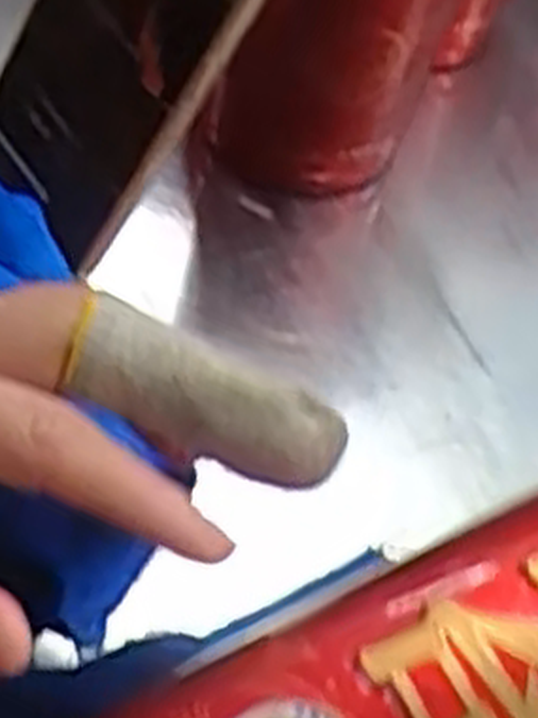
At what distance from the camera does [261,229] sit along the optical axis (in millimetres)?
471

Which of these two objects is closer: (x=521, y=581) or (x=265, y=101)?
(x=521, y=581)

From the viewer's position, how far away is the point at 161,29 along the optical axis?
38.8cm

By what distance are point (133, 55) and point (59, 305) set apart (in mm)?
135

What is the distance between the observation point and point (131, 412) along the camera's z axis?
0.951ft

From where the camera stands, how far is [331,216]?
0.476 meters

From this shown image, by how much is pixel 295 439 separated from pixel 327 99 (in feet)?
0.525

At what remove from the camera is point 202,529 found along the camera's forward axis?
0.274m

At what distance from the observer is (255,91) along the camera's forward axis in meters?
0.438

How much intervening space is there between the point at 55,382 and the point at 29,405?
0.012 m

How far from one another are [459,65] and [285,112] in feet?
0.388

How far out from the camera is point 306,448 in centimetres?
28.7

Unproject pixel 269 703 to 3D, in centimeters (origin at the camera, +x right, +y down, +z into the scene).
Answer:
(0.0, 6.6, 24.6)

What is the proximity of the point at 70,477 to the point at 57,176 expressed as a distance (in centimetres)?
18.2

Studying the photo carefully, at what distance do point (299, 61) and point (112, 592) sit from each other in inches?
6.64

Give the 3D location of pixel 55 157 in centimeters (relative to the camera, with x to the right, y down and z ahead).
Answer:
(-7.0, -6.5, 42.9)

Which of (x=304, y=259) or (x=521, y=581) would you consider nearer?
(x=521, y=581)

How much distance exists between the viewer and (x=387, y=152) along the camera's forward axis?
1.597ft

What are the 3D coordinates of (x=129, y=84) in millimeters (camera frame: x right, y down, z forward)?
(-42, -82, 401)

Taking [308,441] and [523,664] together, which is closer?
[523,664]

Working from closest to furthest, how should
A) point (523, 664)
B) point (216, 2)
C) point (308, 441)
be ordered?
point (523, 664) → point (308, 441) → point (216, 2)

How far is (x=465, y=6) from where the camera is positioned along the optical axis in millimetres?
503

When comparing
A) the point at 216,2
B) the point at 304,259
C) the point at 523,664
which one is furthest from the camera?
the point at 304,259
